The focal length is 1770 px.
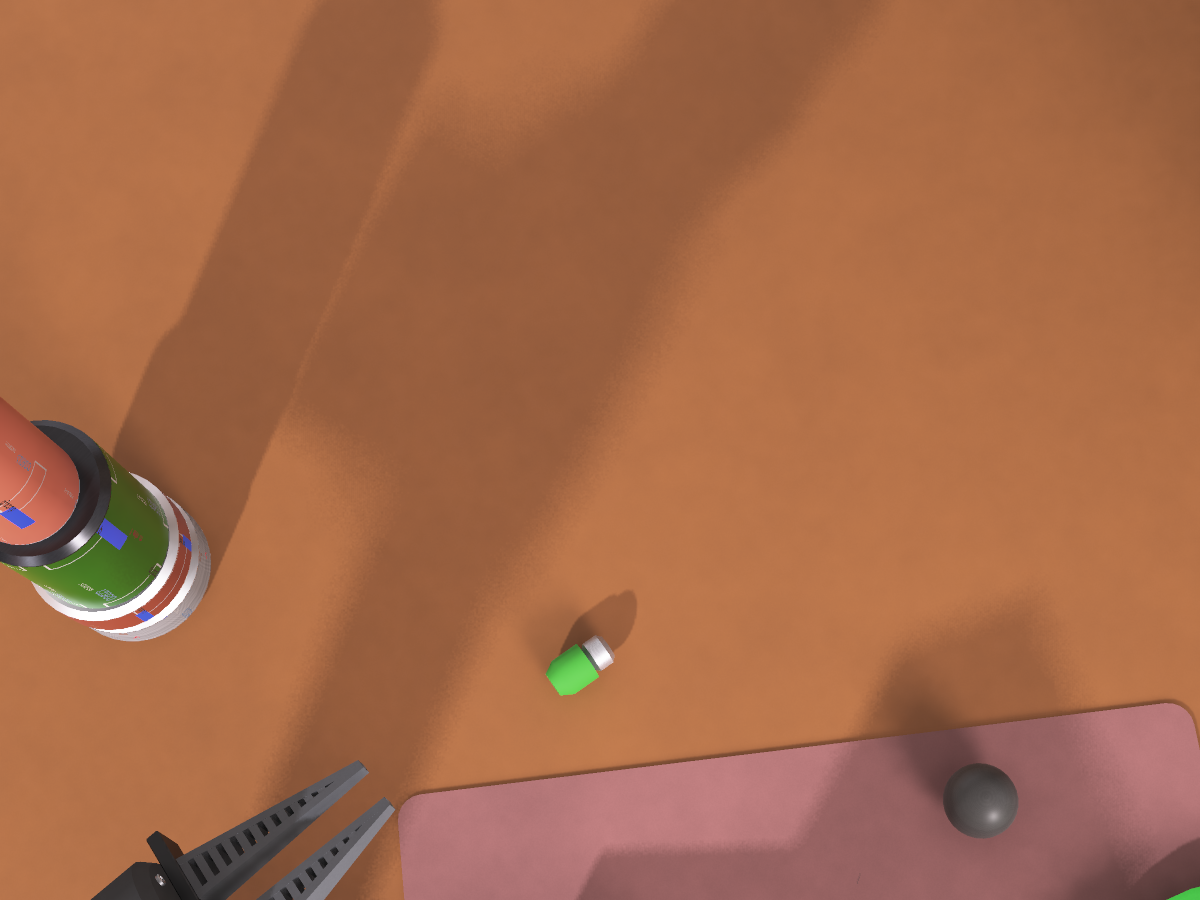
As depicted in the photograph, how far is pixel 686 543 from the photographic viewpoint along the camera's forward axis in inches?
40.10

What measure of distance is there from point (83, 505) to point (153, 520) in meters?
0.078

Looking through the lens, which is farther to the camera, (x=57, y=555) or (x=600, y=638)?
(x=600, y=638)

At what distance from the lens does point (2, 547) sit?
0.848m

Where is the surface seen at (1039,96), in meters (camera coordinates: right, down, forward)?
(0.271, -0.218, 1.089)

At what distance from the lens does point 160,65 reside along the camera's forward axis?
1122 millimetres

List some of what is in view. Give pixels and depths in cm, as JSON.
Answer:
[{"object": "ball", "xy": [980, 800], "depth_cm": 93.0}, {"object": "plug", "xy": [579, 665], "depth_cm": 97.9}]

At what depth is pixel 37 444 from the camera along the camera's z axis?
0.796 m

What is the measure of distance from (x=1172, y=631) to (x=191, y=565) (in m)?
0.553

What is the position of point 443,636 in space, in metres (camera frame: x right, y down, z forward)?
(-0.089, 0.107, 1.009)

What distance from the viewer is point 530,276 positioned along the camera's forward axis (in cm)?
107.0

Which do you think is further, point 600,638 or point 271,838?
point 600,638

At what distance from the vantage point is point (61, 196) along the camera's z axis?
1.099 m

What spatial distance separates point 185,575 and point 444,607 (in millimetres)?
146

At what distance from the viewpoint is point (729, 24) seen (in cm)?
111.3

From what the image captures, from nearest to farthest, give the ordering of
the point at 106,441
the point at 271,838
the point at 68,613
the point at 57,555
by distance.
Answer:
the point at 271,838, the point at 57,555, the point at 68,613, the point at 106,441

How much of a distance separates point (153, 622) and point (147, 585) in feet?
0.152

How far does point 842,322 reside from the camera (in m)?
1.053
